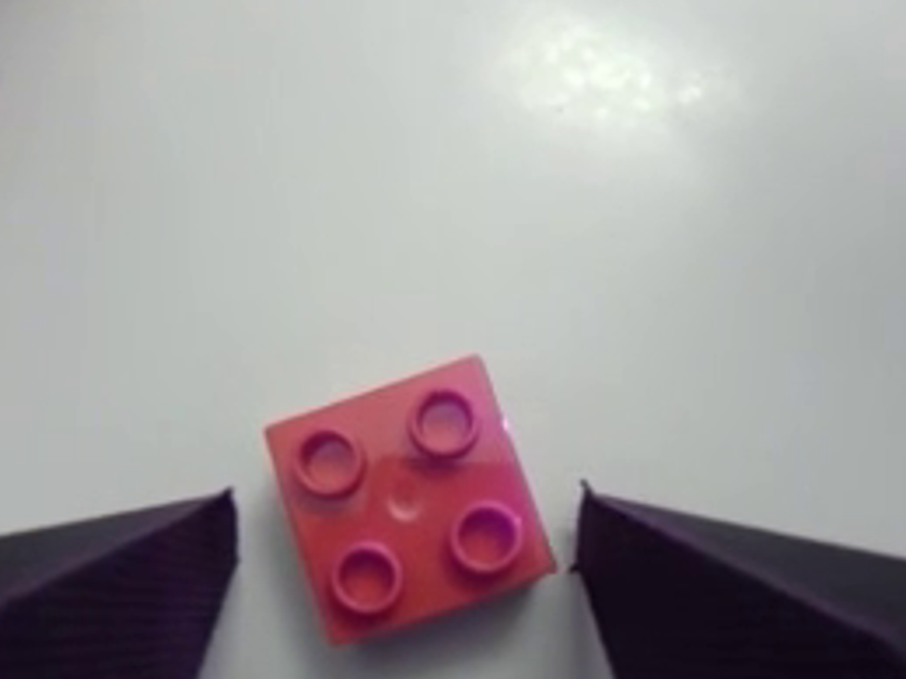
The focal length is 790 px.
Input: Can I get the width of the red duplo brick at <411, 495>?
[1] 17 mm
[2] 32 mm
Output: [2] 32 mm
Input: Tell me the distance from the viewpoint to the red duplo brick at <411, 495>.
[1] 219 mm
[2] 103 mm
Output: [2] 103 mm
